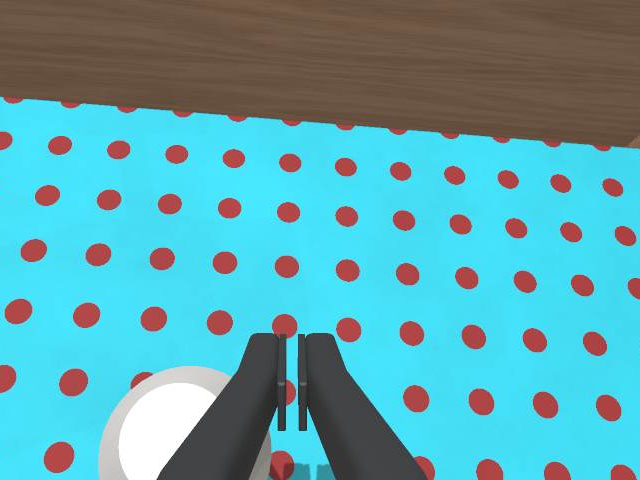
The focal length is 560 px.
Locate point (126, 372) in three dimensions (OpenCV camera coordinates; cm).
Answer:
(-9.2, 6.3, 26.0)

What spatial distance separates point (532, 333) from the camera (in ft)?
0.983

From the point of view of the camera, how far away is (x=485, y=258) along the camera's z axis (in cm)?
31.5

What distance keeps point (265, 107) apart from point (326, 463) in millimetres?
633

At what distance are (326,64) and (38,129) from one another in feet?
1.590

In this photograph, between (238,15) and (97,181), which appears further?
(238,15)

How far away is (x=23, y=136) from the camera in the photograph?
30.6cm

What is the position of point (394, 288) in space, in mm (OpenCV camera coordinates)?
(39, 26, 299)

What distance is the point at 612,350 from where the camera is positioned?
302 millimetres

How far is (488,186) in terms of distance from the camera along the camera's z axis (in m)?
0.337

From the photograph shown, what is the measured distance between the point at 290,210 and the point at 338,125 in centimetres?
6.7

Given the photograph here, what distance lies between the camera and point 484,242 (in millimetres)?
320

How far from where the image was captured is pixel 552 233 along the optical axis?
32.9 cm

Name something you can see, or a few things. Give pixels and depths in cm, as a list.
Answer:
- bottle (162, 423): 14.7 cm

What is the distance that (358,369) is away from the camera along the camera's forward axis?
10.93 inches

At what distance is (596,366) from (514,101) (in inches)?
22.97
